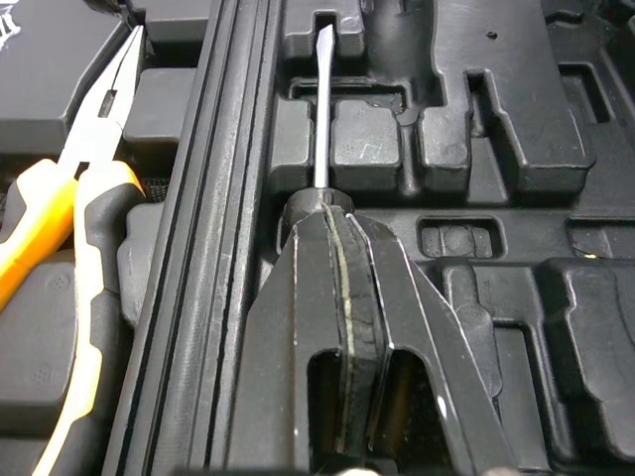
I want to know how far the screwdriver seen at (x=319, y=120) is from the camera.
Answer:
Around 0.129 m.
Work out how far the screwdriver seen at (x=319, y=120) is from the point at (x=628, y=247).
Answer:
Around 0.107 m.
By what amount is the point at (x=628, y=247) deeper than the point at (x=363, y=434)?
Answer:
Around 0.059 m.
